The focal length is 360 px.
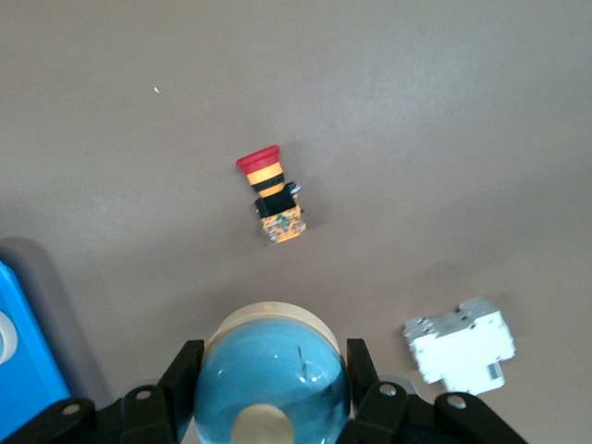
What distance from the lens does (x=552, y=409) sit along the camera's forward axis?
13.29 inches

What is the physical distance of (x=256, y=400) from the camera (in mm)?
114

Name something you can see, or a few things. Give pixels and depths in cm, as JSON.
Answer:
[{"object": "white circuit breaker", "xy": [460, 348], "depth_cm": 29.7}]

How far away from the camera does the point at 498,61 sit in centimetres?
29.1

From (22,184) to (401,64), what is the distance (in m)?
0.357

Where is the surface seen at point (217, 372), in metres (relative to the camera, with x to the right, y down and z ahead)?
(-0.028, 0.051, 0.123)

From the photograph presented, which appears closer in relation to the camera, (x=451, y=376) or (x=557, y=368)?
(x=451, y=376)

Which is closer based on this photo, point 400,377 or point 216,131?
point 216,131

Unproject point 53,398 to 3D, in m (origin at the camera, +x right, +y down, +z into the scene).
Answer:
(-0.227, 0.162, 0.328)

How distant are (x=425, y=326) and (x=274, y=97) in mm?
239

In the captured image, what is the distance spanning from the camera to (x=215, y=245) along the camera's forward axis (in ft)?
1.079

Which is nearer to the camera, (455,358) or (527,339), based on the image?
(455,358)

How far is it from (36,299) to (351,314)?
30.6 cm

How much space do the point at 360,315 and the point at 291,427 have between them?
9.08 inches

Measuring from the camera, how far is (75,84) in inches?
12.30

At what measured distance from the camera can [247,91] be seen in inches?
12.05

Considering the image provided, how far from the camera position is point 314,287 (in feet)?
1.085

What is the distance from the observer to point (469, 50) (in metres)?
0.291
